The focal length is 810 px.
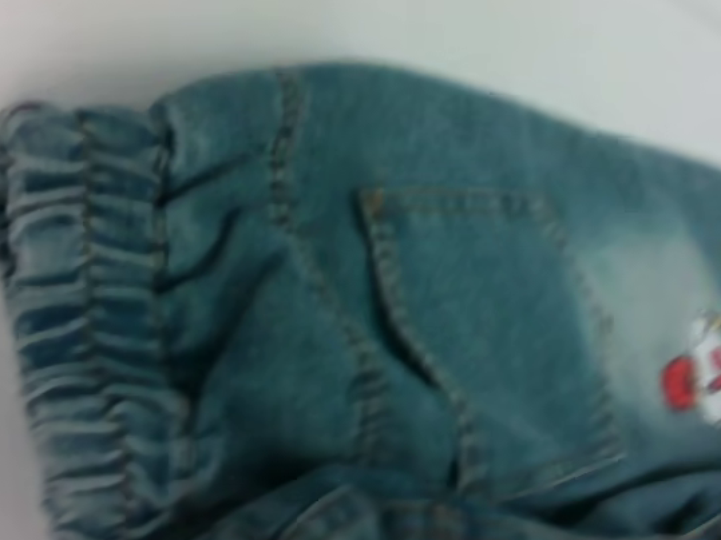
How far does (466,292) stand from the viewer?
293mm

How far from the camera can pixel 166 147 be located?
20.9 centimetres

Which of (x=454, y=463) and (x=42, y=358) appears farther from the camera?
(x=454, y=463)

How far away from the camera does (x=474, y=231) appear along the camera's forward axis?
30.5 centimetres

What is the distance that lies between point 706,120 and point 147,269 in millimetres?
397

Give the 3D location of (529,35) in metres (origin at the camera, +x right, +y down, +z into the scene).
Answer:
(0.077, -0.108, 0.385)

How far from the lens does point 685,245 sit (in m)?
0.423

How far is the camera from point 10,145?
186mm

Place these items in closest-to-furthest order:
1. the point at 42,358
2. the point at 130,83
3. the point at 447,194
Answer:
the point at 42,358, the point at 130,83, the point at 447,194

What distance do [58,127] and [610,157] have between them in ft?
0.903

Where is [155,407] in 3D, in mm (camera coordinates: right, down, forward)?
(-49, 33, 193)

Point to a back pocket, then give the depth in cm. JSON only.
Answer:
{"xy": [500, 328], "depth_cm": 30.2}

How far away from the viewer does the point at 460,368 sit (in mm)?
275

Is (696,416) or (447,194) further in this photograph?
(696,416)

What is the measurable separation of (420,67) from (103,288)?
0.177m

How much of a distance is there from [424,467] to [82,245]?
0.380 feet

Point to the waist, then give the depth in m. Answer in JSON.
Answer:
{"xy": [72, 328], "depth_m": 0.189}

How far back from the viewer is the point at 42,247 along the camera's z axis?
0.612 feet

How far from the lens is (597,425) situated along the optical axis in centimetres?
32.1
